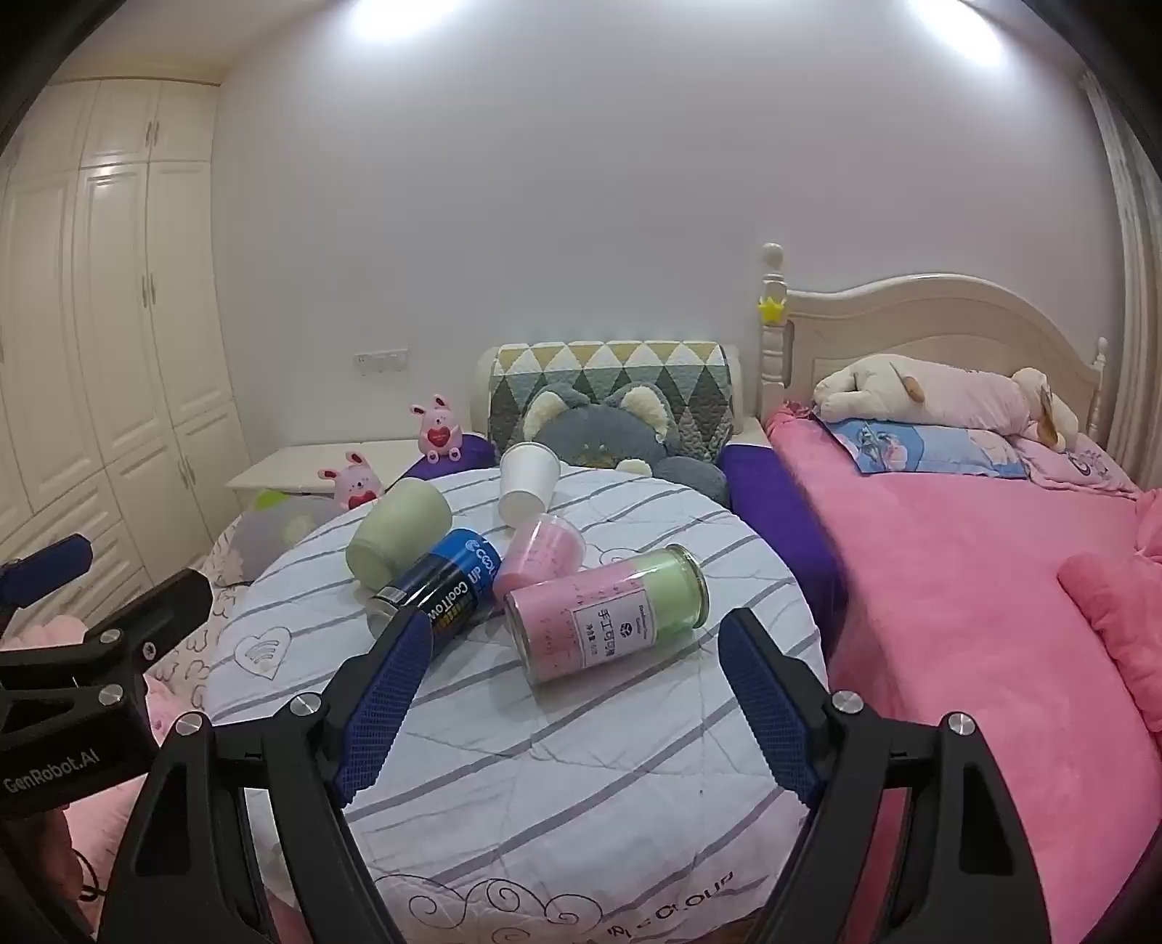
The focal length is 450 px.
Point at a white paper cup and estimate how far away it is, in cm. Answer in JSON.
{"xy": [530, 467], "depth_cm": 49.2}
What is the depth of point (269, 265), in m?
1.320
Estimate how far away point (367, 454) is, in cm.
148.3
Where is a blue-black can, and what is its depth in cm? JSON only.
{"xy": [449, 582], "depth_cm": 32.3}
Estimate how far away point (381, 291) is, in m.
1.320
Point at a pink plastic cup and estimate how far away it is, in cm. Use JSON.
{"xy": [546, 549], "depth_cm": 35.1}
